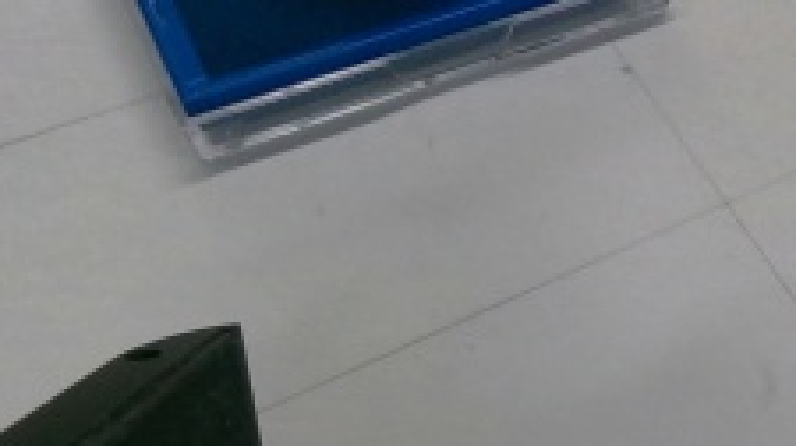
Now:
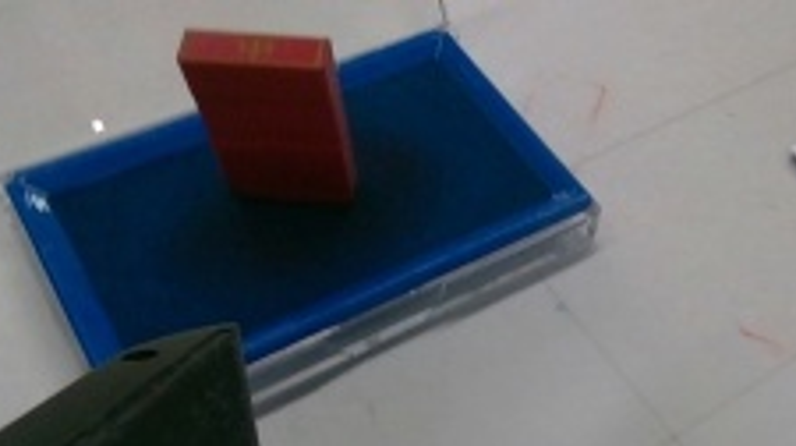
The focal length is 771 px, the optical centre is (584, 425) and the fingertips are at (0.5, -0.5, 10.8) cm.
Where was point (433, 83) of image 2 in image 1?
out of view
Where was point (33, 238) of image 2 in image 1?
out of view
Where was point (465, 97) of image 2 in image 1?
out of view
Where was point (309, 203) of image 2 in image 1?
out of view
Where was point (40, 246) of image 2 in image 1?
out of view
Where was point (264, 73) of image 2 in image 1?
out of view
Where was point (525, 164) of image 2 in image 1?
out of view
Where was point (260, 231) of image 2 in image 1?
out of view
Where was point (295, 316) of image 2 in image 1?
[359, 34]
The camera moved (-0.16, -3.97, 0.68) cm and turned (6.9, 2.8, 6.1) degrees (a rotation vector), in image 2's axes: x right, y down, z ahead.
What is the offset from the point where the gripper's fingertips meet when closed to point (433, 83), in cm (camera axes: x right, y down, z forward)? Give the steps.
Match in image 1: out of view, so can't triangulate
Depth by eye ~ 23.4 cm
Right of the camera = (x - centre x) * depth / focal length = (433 - 584) * 23.4 / 771 = -4.6 cm
Down from the camera = (y - centre y) * depth / focal length = (83 - 425) * 23.4 / 771 = -10.4 cm
From the fingertips = (right, down, depth) - fingertips = (-4.6, -10.4, 23.4) - (0.5, -0.5, 10.8) = (-5.1, -9.9, 12.6) cm
Between the fingers? no
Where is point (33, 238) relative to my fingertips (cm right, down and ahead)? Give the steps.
Match in image 1: out of view, so can't triangulate
Depth by eye ~ 19.2 cm
Right of the camera ~ -13.9 cm
Down from the camera ~ -4.7 cm
From the fingertips = (right, down, depth) - fingertips = (-13.9, -4.7, 19.2) - (0.5, -0.5, 10.8) = (-14.4, -4.2, 8.4) cm
Between the fingers? no
